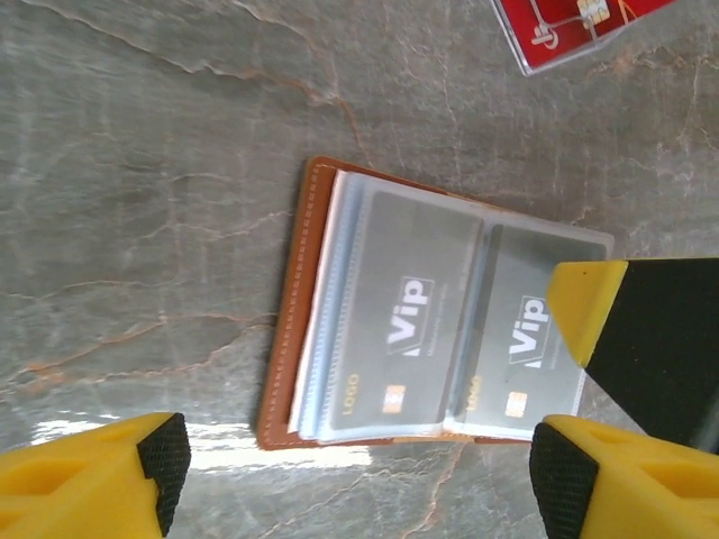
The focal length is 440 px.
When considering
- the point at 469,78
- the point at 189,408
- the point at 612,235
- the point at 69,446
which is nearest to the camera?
the point at 69,446

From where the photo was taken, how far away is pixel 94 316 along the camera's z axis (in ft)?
0.428

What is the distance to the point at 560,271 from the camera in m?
0.160

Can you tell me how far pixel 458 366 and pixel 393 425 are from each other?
0.036 meters

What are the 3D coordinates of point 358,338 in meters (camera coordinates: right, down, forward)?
(0.002, 0.024, 0.158)

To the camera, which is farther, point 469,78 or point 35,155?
point 469,78

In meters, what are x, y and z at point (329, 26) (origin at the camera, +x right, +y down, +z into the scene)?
(-0.008, -0.082, 0.148)

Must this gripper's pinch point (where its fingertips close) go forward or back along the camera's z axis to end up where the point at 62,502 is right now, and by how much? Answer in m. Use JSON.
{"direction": "back", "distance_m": 0.035}

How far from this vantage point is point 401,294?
6.41 inches

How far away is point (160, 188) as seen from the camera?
0.133m

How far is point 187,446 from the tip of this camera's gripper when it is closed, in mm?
38

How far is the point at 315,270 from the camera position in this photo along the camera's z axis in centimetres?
15.3

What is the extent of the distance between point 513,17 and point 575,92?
0.051 metres

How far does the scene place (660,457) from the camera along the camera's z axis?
7.1 cm

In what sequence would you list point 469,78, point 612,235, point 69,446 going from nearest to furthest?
point 69,446, point 469,78, point 612,235

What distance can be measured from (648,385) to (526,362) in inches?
2.83

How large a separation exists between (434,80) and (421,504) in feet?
0.594

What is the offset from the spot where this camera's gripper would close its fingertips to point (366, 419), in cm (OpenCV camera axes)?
(0.4, 2.1, 7.1)

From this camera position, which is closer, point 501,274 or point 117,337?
point 117,337

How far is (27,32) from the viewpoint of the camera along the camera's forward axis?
0.114m

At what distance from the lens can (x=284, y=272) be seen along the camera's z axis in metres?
0.154

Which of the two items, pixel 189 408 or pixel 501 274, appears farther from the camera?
pixel 501 274

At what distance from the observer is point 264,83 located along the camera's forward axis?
0.142 m

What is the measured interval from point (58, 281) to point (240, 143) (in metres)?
0.067

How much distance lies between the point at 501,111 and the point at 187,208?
132 mm

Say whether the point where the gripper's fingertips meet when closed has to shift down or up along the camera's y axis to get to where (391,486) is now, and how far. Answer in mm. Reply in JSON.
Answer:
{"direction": "down", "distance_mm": 58}

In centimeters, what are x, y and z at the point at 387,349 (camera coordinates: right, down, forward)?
(1.2, 2.9, 16.4)
